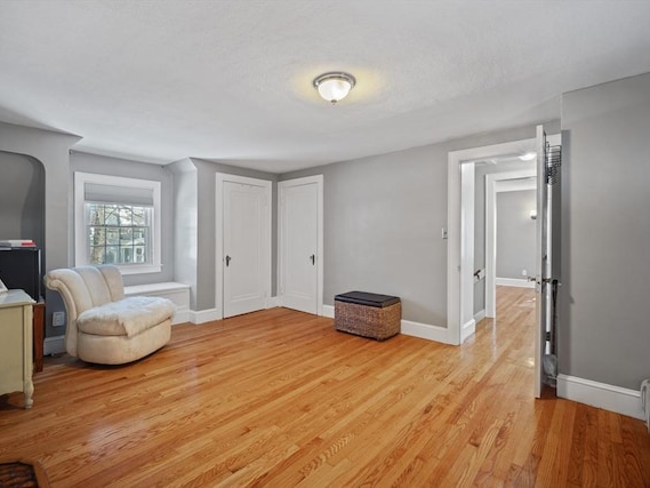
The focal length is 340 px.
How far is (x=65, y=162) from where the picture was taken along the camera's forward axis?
347cm

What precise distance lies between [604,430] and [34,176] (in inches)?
214

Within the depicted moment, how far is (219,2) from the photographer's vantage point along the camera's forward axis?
1.56 meters

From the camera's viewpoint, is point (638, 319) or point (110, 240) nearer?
point (638, 319)

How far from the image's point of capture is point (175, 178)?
5.04m

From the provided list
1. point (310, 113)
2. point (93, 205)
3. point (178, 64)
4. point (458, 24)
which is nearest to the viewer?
point (458, 24)

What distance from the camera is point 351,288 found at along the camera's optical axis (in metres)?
4.84

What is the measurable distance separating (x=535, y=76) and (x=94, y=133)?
13.0 feet

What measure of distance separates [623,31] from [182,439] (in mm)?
3413

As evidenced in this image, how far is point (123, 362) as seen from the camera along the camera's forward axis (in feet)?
10.3

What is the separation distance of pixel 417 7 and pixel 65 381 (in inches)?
147

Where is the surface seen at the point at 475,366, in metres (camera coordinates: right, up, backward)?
(1.44, -1.18, -3.29)

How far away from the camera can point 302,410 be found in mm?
2415

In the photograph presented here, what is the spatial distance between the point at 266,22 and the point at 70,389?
10.1 feet

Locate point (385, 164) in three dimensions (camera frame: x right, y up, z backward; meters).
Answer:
(0.79, 1.05, -4.43)

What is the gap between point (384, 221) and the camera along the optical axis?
446cm

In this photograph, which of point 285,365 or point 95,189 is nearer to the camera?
point 285,365

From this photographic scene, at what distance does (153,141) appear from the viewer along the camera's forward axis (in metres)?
3.73

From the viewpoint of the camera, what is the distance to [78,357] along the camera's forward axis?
3.18 metres

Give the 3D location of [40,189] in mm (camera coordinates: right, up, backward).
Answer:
(-3067, 590, -3516)

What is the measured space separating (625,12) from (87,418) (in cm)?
392

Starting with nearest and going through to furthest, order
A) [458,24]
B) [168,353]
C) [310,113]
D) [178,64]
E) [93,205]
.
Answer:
[458,24]
[178,64]
[310,113]
[168,353]
[93,205]

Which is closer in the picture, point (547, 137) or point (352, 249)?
point (547, 137)
